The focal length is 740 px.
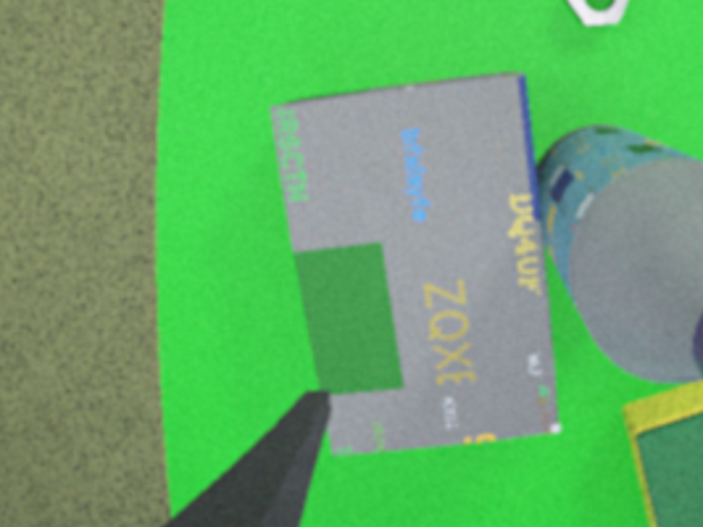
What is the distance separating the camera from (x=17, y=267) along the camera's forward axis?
1.162 m

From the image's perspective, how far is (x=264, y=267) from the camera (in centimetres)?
37.5

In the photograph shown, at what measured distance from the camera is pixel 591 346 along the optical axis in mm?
364

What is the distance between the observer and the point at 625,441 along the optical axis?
0.377 meters

